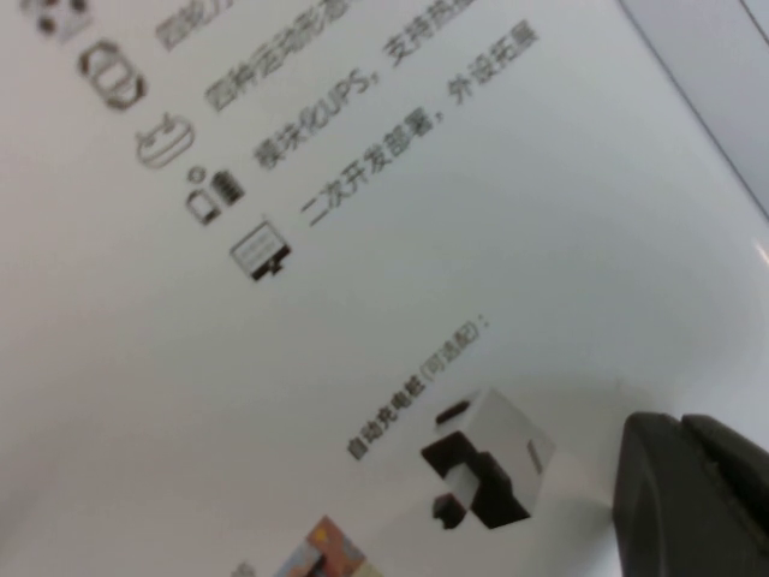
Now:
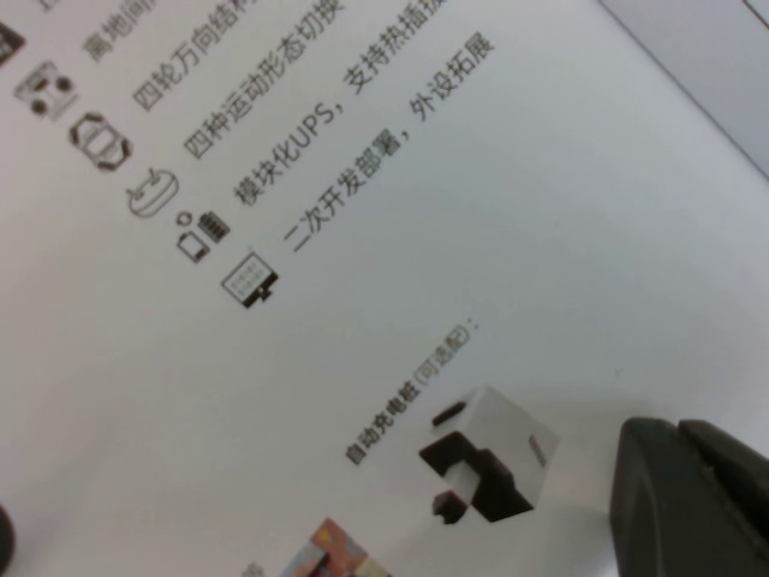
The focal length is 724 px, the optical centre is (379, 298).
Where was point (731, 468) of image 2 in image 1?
on the gripper
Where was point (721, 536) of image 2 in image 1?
on the gripper
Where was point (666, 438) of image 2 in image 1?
on the gripper
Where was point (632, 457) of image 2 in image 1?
on the gripper
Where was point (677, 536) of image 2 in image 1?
on the gripper
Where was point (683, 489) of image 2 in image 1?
on the gripper
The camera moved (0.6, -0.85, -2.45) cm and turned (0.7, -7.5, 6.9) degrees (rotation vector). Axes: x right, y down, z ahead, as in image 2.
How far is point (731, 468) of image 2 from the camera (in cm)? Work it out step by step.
In image 1: it moves with the camera, so can't triangulate
Depth by eye: about 9.9 cm
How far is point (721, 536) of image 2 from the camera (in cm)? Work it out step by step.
In image 1: it moves with the camera, so can't triangulate
Depth by eye: about 8.1 cm
